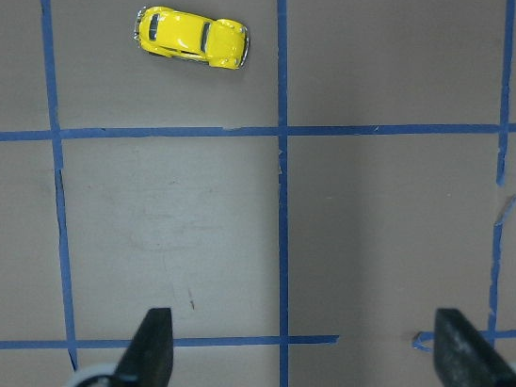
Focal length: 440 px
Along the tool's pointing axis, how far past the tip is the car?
About 0.292 m along the axis.
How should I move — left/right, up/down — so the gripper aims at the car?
Just 0.111 m to the left and 0.157 m up.
